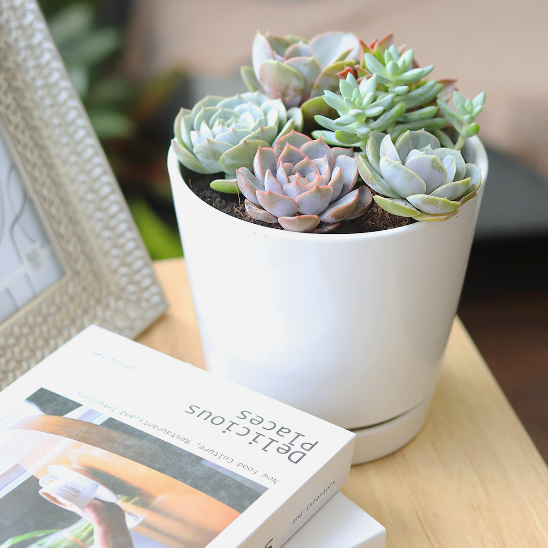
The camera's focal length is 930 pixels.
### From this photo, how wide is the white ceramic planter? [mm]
176 millimetres

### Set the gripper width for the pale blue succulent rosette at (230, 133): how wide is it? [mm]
76 millimetres

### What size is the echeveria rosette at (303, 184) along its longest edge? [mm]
71 millimetres

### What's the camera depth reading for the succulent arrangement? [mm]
519 millimetres

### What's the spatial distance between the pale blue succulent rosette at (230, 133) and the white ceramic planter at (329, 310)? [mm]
114 millimetres

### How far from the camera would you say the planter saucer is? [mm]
575 millimetres

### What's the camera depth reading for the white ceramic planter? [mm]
500 millimetres

